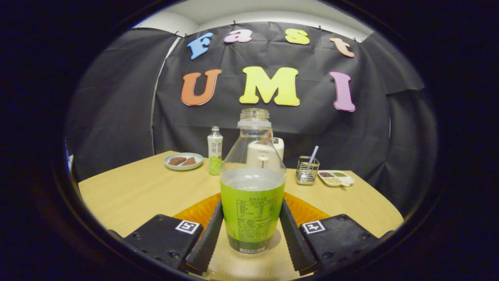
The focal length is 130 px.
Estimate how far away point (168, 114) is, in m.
0.807
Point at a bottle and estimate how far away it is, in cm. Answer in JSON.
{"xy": [253, 169], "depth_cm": 9.7}
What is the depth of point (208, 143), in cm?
48.6
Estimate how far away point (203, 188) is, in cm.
37.8
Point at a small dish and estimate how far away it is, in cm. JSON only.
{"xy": [198, 158], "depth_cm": 63.3}
